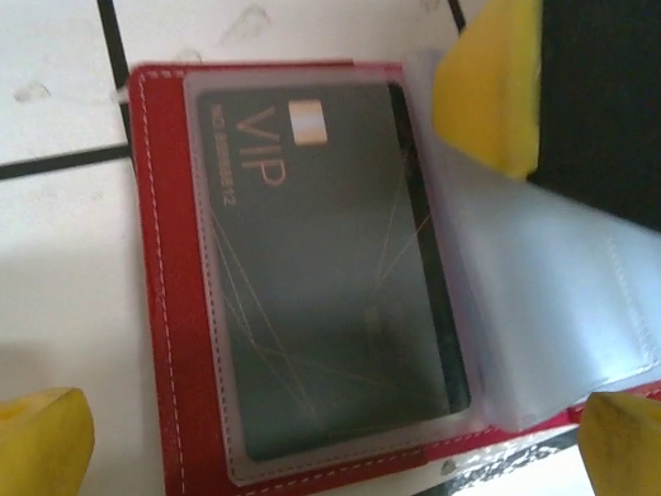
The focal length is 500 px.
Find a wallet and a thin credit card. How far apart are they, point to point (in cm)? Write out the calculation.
Wallet: pixel (374, 306), depth: about 11.8 cm
Thin credit card: pixel (340, 327), depth: about 11.5 cm
Gap in the image plane: about 0.9 cm
Depth gap = 11.8 - 11.5 = 0.3 cm
Total distance = sqrt(gap in the image plane^2 + depth gap^2) = sqrt(0.9^2 + 0.3^2) = 0.9 cm
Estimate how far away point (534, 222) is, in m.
0.13
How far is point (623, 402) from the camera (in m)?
0.08
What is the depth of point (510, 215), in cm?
12.8
